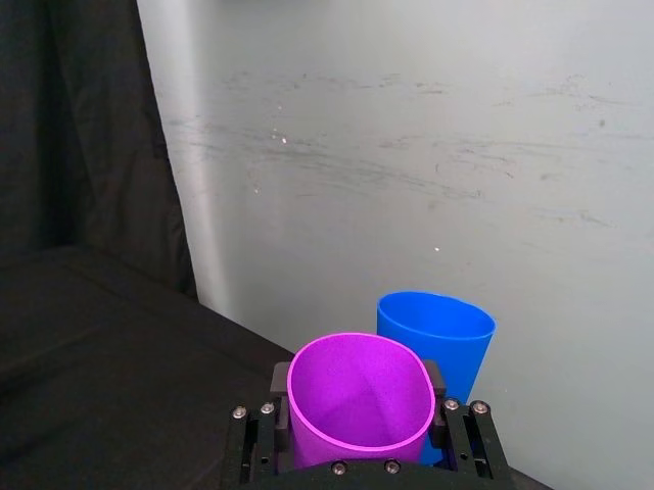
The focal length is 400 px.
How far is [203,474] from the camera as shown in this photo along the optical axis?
1.063 feet

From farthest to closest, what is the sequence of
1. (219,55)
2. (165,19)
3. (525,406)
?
(165,19) → (219,55) → (525,406)

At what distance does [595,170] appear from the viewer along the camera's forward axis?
483 millimetres

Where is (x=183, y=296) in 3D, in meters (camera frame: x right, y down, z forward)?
(-0.208, 0.074, 0.584)

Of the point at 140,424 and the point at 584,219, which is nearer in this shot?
the point at 140,424

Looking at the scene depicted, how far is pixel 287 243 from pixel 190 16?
50.0 cm

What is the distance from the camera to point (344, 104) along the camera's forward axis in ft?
2.168

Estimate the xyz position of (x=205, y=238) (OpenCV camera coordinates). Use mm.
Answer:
(-307, -18, 1023)

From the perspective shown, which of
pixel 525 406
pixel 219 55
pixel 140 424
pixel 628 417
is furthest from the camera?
pixel 219 55

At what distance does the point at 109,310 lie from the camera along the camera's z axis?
1.802 feet

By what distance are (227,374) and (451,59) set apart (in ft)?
1.607

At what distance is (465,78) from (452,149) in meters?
0.096

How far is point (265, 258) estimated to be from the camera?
36.17 inches

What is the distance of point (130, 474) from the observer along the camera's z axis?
0.323 m

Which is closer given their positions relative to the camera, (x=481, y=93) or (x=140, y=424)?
(x=140, y=424)

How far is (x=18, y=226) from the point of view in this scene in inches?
27.50

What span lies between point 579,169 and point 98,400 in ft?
1.971

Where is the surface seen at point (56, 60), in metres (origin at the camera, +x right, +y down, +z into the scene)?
(-0.463, -0.318, 0.685)

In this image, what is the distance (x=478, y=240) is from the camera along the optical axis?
0.600m

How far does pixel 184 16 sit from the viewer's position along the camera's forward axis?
81.5 cm

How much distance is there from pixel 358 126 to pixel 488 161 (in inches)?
8.56

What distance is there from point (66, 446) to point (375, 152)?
544 mm

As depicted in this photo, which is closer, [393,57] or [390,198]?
[393,57]
